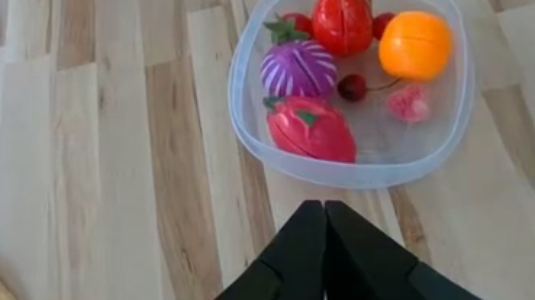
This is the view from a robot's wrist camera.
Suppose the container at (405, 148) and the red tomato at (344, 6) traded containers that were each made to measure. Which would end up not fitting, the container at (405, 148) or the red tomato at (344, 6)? The container.
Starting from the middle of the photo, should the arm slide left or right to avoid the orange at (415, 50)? Left.
